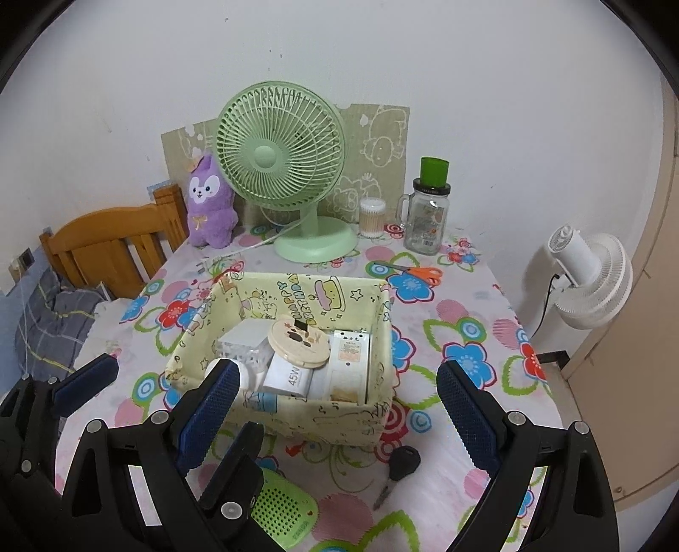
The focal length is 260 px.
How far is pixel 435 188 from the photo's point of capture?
1.359 ft

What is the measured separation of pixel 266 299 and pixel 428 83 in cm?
53.1

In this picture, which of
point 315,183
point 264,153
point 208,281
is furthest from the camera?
point 208,281

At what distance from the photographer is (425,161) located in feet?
1.317

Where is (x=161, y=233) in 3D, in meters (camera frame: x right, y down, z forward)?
(-0.521, -0.172, 0.638)

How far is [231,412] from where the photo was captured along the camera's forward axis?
7.97 inches

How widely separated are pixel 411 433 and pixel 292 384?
0.138 metres

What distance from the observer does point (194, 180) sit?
0.493 meters

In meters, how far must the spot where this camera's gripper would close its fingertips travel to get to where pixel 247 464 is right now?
0.068

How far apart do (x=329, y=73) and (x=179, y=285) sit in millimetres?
527

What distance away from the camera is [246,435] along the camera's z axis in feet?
0.281

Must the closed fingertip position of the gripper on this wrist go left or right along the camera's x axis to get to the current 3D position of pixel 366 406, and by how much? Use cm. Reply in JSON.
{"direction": "right", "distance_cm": 1.9}

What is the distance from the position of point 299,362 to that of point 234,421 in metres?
0.094

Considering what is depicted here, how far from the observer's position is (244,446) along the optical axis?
79 millimetres

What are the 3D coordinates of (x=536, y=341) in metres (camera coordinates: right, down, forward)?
(0.927, 0.232, 0.940)

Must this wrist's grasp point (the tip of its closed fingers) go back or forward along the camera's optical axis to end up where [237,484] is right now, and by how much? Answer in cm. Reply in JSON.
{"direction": "back", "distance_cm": 6.2}

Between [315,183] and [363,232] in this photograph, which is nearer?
[315,183]

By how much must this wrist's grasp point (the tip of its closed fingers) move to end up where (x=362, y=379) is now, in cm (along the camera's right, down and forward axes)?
(2.6, 5.8, 13.8)

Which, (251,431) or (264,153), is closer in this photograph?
(251,431)

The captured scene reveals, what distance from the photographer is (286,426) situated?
0.670 ft

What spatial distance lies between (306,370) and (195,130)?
590 millimetres

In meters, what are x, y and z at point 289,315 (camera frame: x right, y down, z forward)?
(-0.059, 0.031, 0.323)

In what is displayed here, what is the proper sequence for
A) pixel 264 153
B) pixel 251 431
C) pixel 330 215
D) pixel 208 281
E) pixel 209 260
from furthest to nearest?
pixel 330 215, pixel 209 260, pixel 208 281, pixel 264 153, pixel 251 431

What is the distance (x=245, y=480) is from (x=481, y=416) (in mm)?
84

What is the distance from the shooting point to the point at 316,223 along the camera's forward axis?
0.513 meters

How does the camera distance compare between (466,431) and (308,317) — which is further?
(308,317)

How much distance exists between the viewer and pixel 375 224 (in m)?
0.538
